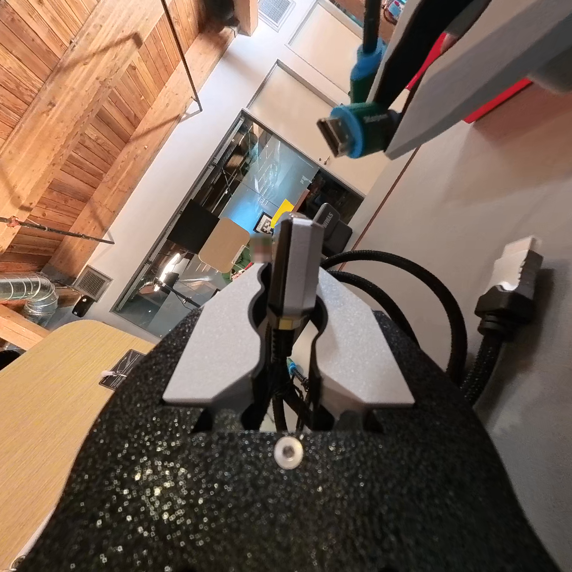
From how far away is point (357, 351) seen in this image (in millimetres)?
77

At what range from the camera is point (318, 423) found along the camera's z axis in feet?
0.418

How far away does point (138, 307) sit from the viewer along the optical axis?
3855mm

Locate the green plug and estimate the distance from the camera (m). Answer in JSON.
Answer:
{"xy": [362, 130], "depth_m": 0.085}

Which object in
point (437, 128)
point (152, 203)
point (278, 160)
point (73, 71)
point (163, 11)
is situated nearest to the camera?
point (437, 128)

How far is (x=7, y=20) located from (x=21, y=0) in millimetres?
185

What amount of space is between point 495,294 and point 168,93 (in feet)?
15.599

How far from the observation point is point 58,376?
1.250 ft

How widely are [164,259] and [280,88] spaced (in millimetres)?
3315

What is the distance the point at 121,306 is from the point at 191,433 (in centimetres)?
448.7

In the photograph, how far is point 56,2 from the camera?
1.998m

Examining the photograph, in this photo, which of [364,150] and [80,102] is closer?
[364,150]

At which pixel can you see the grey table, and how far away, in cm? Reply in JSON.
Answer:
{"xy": [464, 201], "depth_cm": 22.5}

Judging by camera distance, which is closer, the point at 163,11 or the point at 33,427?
the point at 33,427

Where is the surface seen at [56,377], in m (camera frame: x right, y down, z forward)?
(-0.363, 0.144, 0.379)

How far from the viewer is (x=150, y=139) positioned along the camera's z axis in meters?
3.501

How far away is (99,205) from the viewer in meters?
3.467

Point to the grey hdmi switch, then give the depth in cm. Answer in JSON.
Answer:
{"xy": [298, 256], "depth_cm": 8.9}

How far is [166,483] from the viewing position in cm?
4.5

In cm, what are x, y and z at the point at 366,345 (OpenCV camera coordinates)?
(2.6, 2.0, 7.9)
